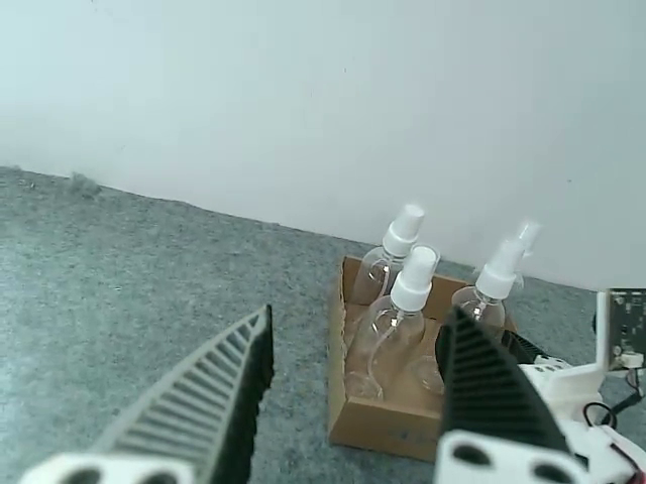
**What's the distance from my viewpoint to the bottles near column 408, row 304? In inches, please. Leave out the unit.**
11.5

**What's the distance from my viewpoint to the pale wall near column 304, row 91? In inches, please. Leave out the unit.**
17.6

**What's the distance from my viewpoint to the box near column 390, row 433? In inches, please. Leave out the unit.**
12.2

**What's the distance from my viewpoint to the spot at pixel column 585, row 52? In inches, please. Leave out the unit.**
16.7

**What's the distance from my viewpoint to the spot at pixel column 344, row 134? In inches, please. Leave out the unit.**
18.6

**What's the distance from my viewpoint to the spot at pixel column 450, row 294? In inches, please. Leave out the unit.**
17.1

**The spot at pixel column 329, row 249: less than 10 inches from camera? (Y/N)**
N

